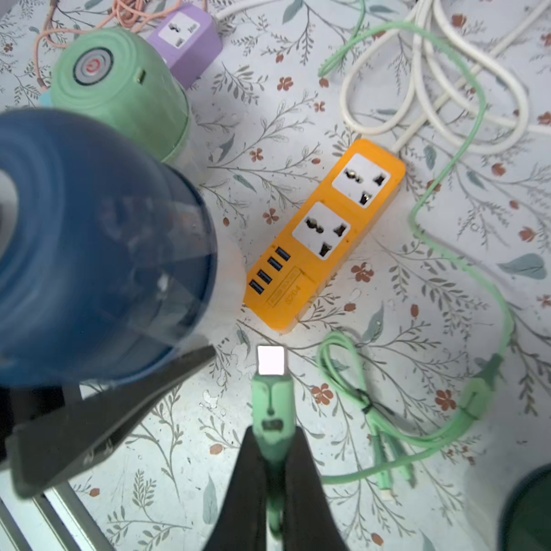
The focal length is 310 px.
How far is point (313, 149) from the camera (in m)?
0.292
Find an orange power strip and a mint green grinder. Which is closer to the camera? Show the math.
Orange power strip: at (295, 268), depth ≈ 23.5 cm
Mint green grinder: at (114, 83), depth ≈ 19.8 cm
Depths: 19.8 < 23.5
Closer: mint green grinder
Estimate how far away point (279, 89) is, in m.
0.315
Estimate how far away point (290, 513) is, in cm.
6.4
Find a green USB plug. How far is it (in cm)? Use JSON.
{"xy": [273, 381], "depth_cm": 8.0}
